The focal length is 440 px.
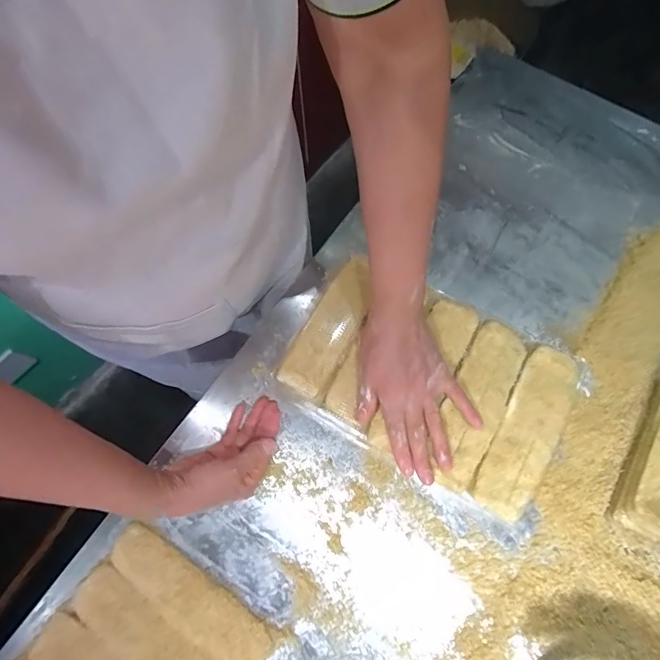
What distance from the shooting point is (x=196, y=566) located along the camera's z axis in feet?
1.638

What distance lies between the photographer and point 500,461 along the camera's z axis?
45.9 cm

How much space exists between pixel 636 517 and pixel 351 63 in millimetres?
532

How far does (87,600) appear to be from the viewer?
490mm

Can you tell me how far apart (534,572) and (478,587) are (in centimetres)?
6.5

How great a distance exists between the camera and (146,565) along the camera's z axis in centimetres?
49.4

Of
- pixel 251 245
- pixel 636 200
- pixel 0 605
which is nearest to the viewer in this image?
pixel 251 245

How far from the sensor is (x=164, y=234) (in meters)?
0.302

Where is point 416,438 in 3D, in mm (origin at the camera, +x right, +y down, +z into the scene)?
(90, 113, 453)

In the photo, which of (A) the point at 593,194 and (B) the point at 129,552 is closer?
(B) the point at 129,552

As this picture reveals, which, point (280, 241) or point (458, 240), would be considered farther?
point (458, 240)

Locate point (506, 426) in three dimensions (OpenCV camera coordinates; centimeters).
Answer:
(19.1, 10.4, 47.1)

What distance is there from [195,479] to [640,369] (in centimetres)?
54.8

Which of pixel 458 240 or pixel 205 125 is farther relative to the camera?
pixel 458 240

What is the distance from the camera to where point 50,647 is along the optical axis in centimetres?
47.6

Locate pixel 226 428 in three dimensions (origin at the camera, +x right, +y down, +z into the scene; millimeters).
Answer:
(-129, 123, 544)

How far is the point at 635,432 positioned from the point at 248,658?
506 mm

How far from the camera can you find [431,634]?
0.476 m

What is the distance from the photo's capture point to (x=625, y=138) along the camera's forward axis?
2.207 feet

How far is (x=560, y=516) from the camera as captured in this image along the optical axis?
1.649 ft

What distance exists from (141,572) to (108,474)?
17.0cm

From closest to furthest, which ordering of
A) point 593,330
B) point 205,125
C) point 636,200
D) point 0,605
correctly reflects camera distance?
point 205,125 < point 593,330 < point 636,200 < point 0,605

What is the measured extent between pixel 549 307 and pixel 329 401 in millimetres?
328
